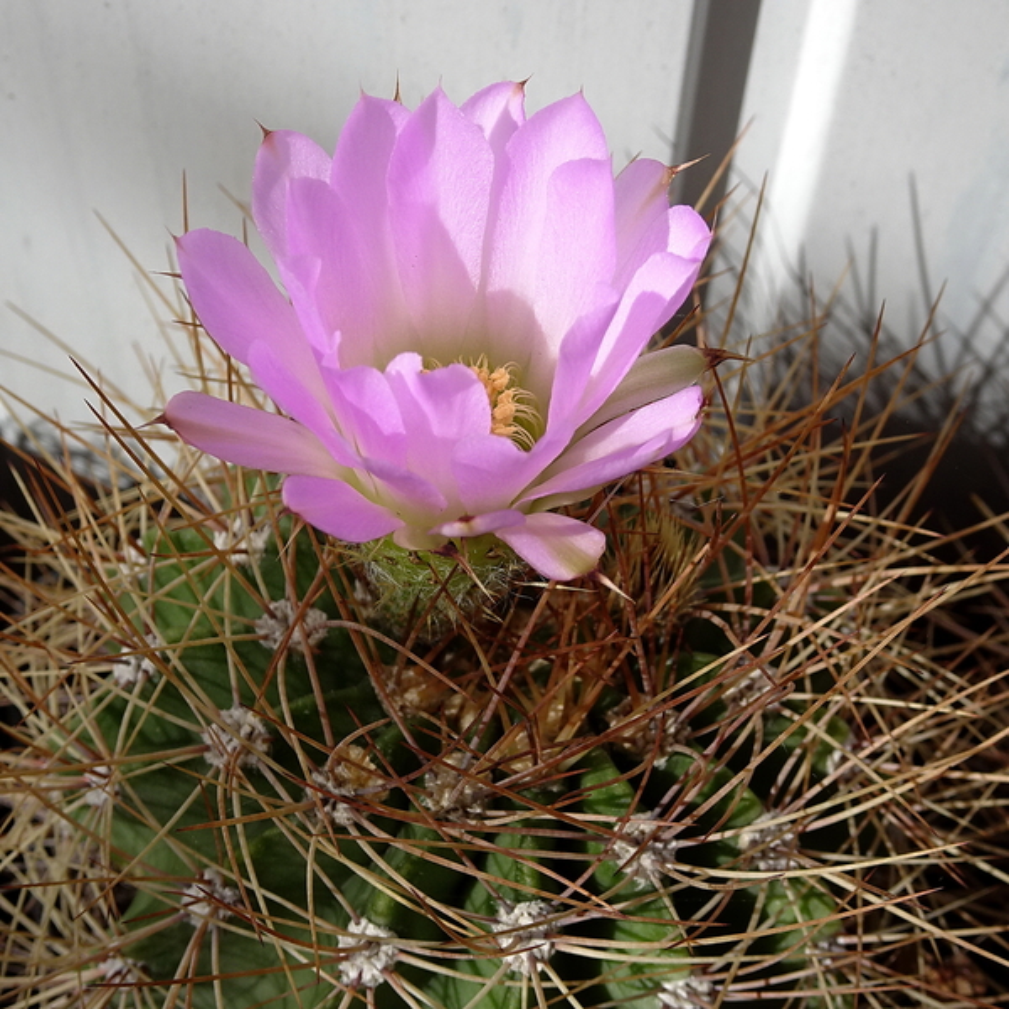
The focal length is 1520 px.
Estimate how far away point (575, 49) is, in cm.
22.4
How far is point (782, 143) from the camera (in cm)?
24.0
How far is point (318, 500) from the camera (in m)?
0.140
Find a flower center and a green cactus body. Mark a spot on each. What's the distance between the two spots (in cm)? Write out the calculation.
Flower center: at (505, 401), depth ≈ 16.2 cm
Green cactus body: at (411, 816), depth ≈ 16.4 cm
Gap in the image plane ≈ 4.6 cm
Depth gap = 16.4 - 16.2 = 0.2 cm
Straight-line distance = √(gap in the image plane² + depth gap²) = √(4.6² + 0.2²) = 4.6 cm
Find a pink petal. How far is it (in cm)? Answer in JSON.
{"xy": [365, 241], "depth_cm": 15.5}
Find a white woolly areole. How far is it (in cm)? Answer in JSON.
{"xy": [347, 782], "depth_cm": 17.2}
